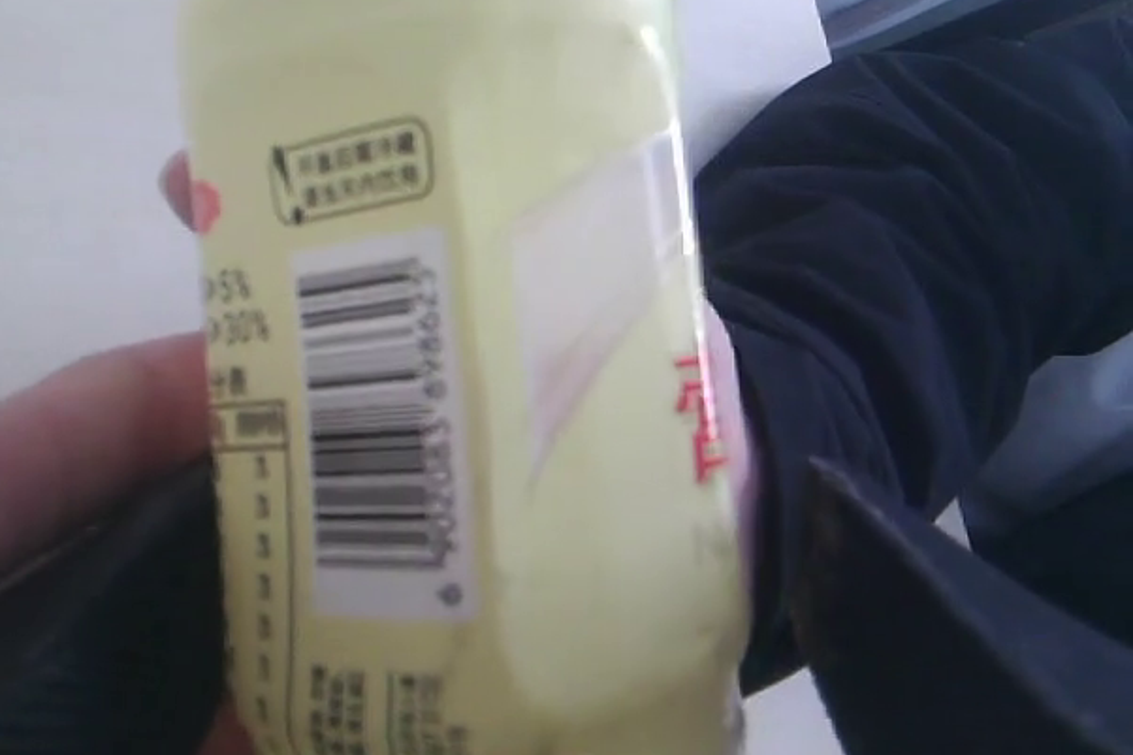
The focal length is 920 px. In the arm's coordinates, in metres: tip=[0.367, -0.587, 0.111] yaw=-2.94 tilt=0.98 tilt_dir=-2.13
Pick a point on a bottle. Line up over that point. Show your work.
Bottle: at (477, 337)
Spot straight below the gripper: (135, 536)
Gap right in the image ≈ -0.035 m, ignoring height (the point only appears right of the landing spot because of the viewpoint)
Gap up in the image ≈ 0.015 m
Image right, in the arm's axes = (cos(yaw), sin(yaw)) = (cos(-2.94), sin(-2.94)) = (-0.980, -0.200)
Image up, in the arm's axes = (-sin(yaw), cos(yaw)) = (0.200, -0.980)
Move = gap right × image right + gap up × image up = -0.035 × (-0.980, -0.200) + 0.015 × (0.200, -0.980) = (0.037, -0.008) m
Target = tip + move = (0.367, -0.587) + (0.037, -0.008) = (0.404, -0.595) m
Length of the move = √(0.037² + (-0.008)²) = 0.038 m
Lined up already (within 0.02 m)? 0.038 ≥ 0.02, so no
